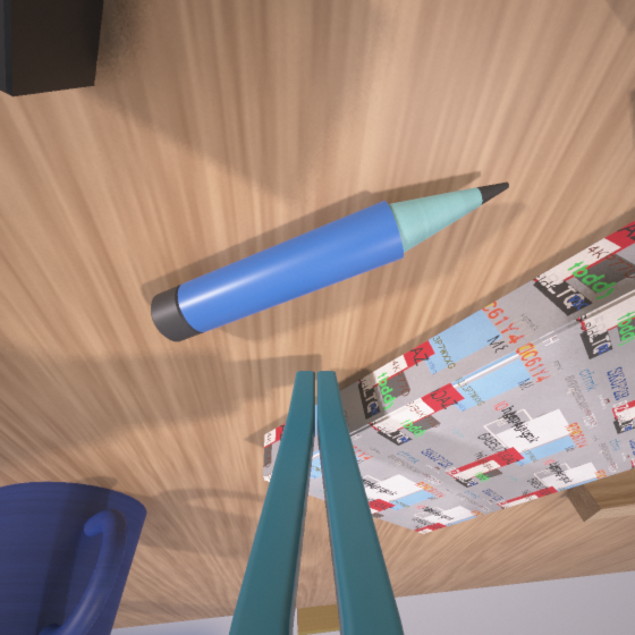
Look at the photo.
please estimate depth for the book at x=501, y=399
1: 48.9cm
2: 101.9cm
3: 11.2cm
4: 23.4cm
3
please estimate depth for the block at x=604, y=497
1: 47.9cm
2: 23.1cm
2
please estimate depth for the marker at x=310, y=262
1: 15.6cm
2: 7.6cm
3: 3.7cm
2
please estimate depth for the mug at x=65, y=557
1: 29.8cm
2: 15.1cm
2
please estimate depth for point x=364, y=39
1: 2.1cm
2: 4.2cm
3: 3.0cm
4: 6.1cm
4
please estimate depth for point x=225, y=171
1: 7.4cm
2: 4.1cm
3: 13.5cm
1
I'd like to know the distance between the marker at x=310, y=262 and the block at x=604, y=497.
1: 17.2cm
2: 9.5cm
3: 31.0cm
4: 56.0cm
3
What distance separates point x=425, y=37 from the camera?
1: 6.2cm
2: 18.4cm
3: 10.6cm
1
